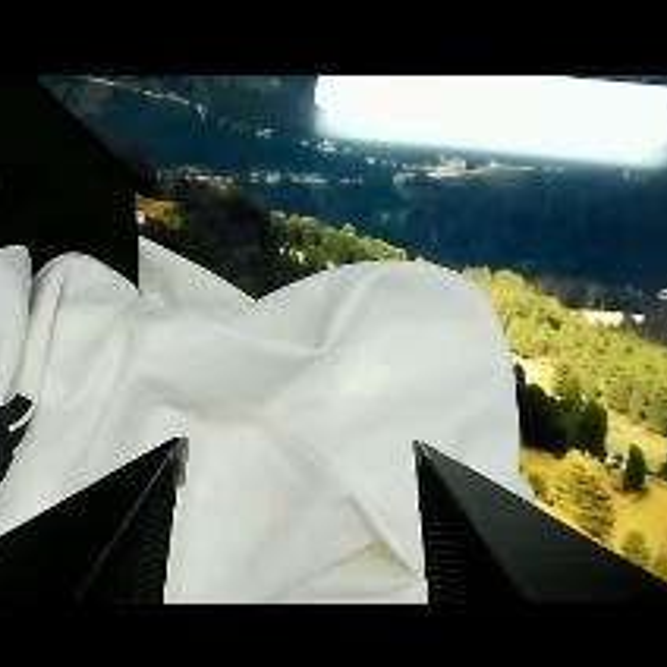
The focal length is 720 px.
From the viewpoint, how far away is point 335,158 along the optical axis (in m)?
0.435

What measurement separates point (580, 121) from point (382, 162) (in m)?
0.112

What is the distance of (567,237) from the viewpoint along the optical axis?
0.420m

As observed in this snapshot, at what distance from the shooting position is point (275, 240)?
433 mm

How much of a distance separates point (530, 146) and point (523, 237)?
0.172 ft

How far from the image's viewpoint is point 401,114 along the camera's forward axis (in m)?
0.434

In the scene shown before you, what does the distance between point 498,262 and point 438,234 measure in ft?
0.124

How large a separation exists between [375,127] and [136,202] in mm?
150

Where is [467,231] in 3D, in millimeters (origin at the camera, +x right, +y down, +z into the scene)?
(77, -59, 425)

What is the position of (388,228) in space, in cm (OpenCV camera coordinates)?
(3.2, -6.1, 42.9)

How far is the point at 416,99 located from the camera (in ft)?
1.421

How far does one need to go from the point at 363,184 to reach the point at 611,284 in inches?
5.97

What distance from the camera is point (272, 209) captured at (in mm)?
435

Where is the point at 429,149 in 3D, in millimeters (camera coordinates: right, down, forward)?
(55, -107, 431)

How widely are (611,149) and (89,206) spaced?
300 mm

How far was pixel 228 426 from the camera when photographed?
12.85 inches

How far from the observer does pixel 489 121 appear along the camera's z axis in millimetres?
430

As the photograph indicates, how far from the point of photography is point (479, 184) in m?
0.427
